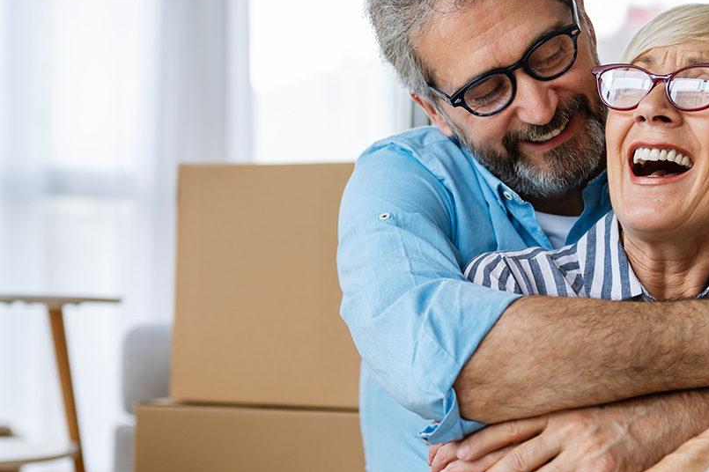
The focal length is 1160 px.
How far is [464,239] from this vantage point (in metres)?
1.21

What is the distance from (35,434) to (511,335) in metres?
3.14

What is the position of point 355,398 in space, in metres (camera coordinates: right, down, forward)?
(0.00, 0.25, 1.73)

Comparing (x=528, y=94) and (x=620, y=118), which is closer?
(x=620, y=118)

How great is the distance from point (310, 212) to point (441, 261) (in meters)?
0.74

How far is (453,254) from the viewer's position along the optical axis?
1064mm

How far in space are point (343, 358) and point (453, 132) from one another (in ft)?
1.80

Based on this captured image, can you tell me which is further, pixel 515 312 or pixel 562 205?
pixel 562 205

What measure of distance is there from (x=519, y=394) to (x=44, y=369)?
313 centimetres

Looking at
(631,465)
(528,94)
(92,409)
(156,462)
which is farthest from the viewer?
(92,409)

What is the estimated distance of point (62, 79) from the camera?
153 inches

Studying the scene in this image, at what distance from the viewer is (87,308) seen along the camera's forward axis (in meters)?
3.86

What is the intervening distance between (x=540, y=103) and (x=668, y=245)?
25 cm

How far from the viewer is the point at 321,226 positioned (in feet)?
5.78

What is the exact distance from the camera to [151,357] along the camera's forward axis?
3.39 m

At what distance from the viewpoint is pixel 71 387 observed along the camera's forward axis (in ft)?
6.94

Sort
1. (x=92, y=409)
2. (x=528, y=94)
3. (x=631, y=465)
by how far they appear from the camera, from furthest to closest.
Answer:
(x=92, y=409) > (x=528, y=94) > (x=631, y=465)

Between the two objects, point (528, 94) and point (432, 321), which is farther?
point (528, 94)

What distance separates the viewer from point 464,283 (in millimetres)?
975

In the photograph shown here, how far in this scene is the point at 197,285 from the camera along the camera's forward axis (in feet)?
5.89

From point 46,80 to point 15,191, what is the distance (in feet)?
1.25

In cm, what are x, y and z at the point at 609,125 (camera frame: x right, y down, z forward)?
(22, -10, 103)

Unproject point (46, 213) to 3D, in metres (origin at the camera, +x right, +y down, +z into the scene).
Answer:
(-1.03, -0.07, 3.86)
